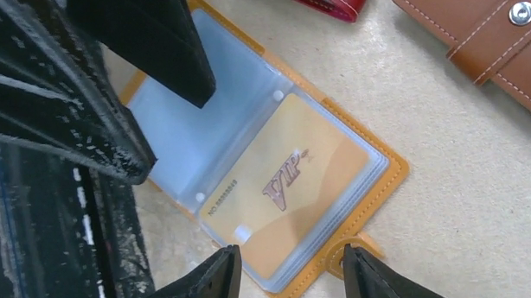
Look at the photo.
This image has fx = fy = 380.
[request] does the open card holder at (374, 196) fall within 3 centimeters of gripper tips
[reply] no
